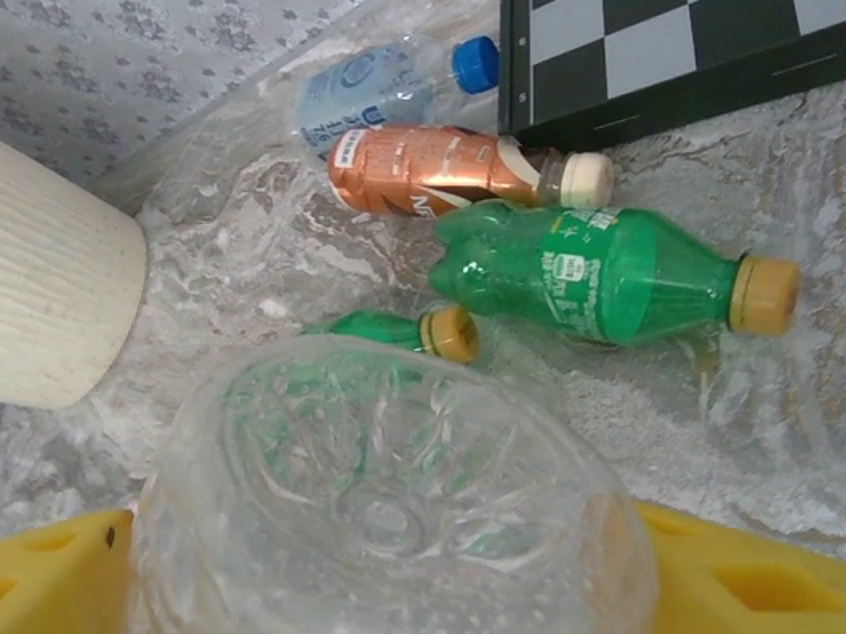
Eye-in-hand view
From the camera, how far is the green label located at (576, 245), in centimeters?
26.9 centimeters
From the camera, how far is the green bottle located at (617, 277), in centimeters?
25.8 centimeters
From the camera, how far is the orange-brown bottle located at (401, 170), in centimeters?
36.1 centimeters
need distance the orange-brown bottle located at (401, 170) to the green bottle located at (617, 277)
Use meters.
0.147 meters
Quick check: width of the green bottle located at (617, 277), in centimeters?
5.7 centimeters
